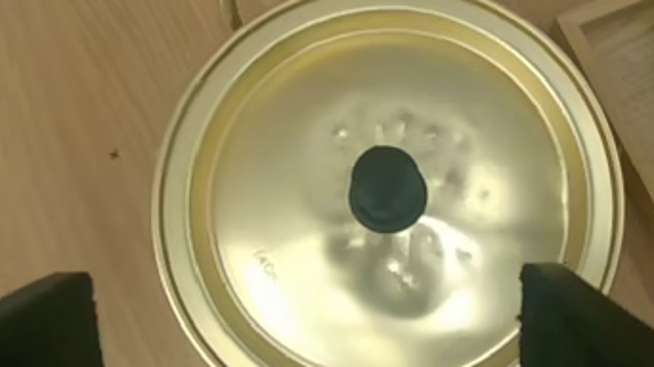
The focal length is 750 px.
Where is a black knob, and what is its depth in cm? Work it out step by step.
Position in the image: (387, 197)
Edge pixels: (350, 189), (425, 189)
Span in pixels = 425 − 350 = 75 px
Actual span ≈ 2.5 cm
Distance = focal length × actual span ÷ span in pixels = 750 × 2.5 ÷ 75 = 25.0 cm
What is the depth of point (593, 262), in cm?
26.5
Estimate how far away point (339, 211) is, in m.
0.267
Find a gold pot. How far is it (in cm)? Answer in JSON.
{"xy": [387, 142], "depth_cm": 27.4}
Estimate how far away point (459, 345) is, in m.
0.260
